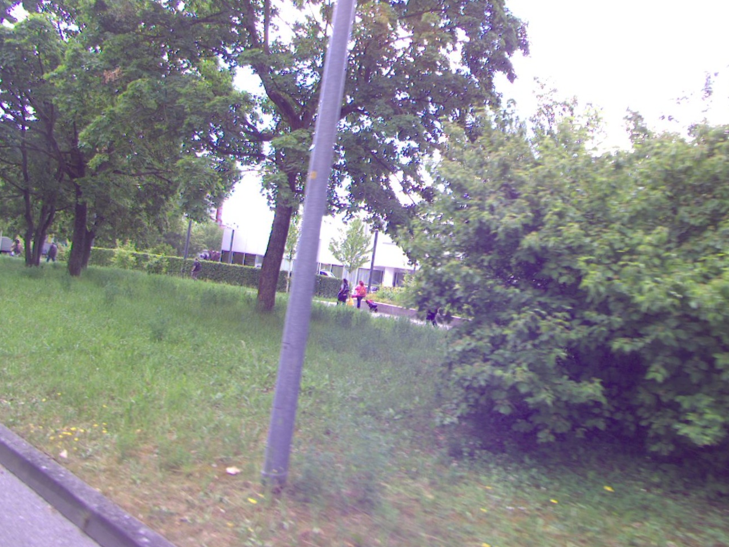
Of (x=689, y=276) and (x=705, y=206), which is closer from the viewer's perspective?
(x=689, y=276)

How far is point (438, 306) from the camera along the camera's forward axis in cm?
561

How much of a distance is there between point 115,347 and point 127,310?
3.60 metres

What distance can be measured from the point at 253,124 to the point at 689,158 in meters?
13.4

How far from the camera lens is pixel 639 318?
166 inches

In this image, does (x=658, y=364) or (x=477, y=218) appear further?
(x=477, y=218)

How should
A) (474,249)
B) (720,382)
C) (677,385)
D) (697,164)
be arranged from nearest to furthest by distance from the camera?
(720,382) → (677,385) → (697,164) → (474,249)

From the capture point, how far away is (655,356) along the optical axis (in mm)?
4260

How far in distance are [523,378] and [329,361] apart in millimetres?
4489

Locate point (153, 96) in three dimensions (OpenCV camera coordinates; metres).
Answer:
(-3.95, -3.24, 11.39)

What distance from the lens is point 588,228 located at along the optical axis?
5.43 m

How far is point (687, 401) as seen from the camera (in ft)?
13.1

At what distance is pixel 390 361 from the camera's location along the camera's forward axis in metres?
10.0

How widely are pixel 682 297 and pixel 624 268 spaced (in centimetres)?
101

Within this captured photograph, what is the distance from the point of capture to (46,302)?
11424mm

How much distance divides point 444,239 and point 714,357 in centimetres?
302

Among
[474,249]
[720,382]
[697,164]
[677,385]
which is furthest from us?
[474,249]

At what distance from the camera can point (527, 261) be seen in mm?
4870

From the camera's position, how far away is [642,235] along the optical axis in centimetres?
433

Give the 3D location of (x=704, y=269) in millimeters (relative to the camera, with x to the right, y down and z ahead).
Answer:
(2804, -34, 4334)

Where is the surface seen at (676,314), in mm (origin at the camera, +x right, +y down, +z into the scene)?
(2452, 309, 4146)

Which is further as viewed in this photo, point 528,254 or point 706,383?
point 528,254

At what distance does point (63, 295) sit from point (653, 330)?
12.2 metres
